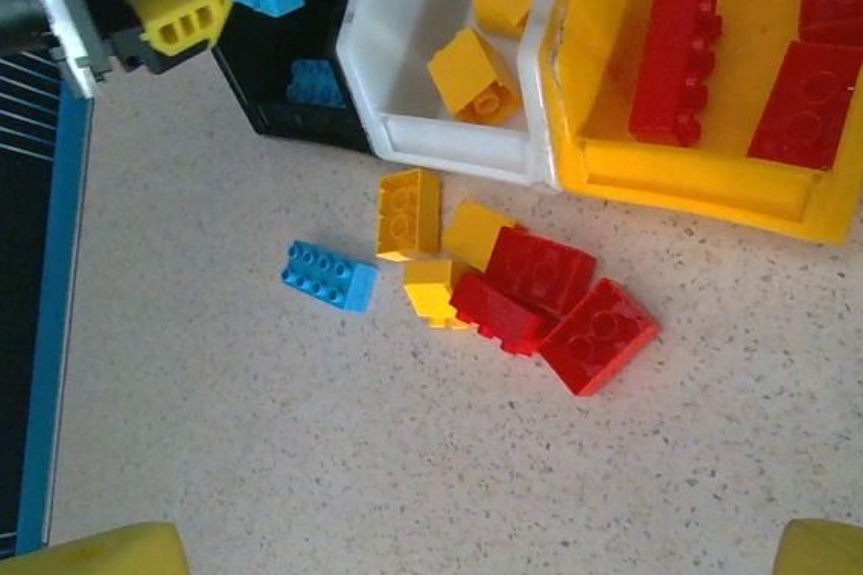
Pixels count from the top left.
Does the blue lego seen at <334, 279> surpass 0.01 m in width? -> yes
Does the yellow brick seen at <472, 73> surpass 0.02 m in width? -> yes
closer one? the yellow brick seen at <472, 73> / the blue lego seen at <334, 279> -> the yellow brick
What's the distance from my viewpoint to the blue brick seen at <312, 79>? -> 0.397 m
